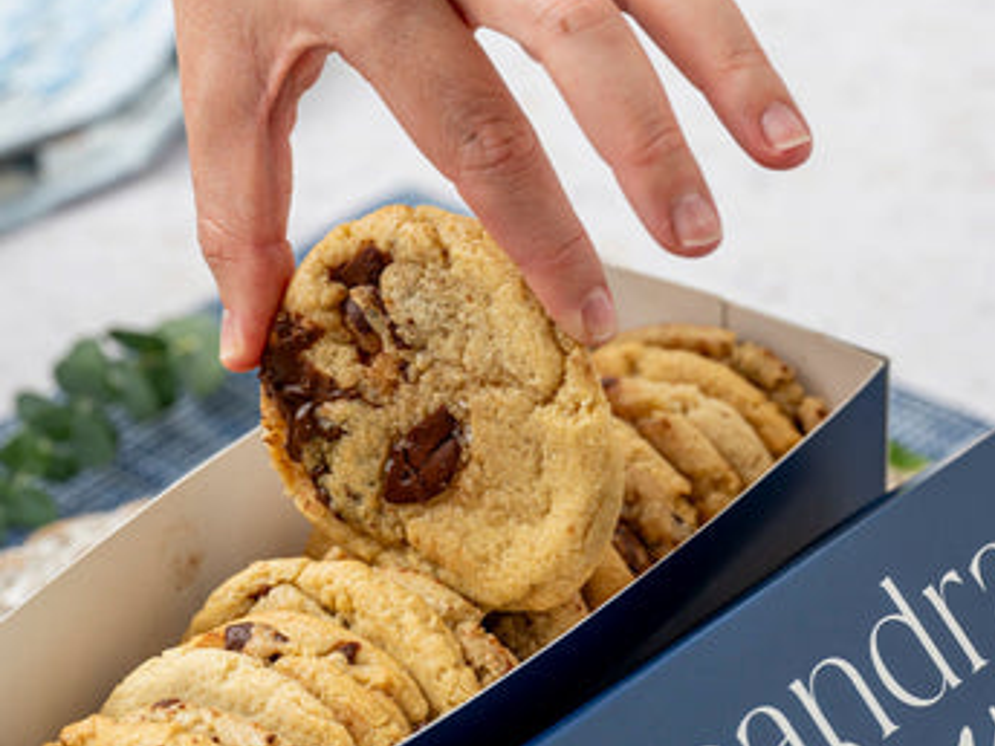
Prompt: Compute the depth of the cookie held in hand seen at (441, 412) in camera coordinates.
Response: Maybe 65.9 centimetres.

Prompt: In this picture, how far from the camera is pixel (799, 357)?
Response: 73.8 centimetres.

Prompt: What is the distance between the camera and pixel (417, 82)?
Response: I'd say 58.1 centimetres.

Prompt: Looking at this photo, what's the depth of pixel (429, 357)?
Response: Estimated at 65.5 centimetres.

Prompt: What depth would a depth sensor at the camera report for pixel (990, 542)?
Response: Close to 63.0 centimetres.

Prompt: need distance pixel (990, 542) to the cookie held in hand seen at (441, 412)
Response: Looks like 10.9 centimetres.

